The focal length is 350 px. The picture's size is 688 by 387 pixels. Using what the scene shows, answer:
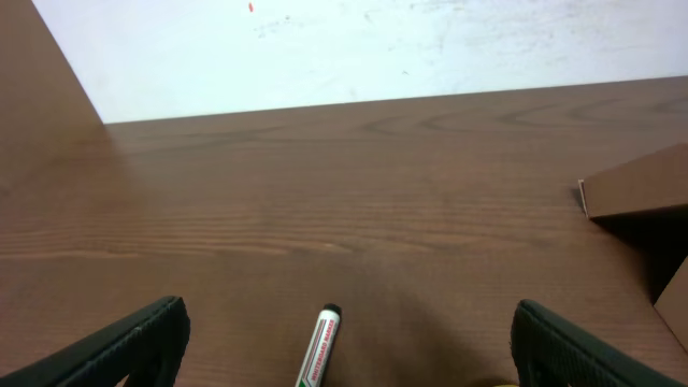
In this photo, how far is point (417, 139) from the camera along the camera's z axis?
0.480m

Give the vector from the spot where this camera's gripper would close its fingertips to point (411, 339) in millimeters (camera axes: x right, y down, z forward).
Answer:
(47, 71, 158)

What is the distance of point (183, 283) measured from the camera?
0.323 meters

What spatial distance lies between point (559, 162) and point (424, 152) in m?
0.155

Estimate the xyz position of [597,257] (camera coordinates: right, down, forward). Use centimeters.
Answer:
(20.9, 5.3, 28.9)

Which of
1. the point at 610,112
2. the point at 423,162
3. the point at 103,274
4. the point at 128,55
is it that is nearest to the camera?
the point at 103,274

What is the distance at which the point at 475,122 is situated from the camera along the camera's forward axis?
1.634 feet

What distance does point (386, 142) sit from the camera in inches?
18.99

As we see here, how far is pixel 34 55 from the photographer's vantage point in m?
0.552

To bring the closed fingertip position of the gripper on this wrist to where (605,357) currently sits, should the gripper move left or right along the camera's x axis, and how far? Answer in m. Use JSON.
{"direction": "right", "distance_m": 0.049}

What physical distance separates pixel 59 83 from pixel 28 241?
0.331m

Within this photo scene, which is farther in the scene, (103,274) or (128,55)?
(128,55)

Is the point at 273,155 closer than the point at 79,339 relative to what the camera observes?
No

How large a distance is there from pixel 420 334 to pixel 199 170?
0.374 metres

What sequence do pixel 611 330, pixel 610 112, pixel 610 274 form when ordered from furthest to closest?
pixel 610 112 > pixel 610 274 > pixel 611 330

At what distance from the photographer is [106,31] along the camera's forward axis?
565mm

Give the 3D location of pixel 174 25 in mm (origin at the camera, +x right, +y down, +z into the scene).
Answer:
(-274, -269, 550)

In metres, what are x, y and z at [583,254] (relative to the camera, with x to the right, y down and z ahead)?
(0.200, 0.051, 0.293)

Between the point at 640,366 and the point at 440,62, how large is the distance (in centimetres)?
55.0

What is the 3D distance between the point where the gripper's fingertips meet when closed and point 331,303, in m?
0.198

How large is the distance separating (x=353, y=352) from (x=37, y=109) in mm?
638

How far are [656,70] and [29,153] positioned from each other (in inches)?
38.61

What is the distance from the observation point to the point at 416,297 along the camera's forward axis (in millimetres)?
281

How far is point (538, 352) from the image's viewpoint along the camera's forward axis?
82mm

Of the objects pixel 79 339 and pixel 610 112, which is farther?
pixel 610 112

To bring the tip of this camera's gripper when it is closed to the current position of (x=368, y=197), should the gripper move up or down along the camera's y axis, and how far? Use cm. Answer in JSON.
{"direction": "up", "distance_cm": 3.0}

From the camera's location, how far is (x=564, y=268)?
0.285 m
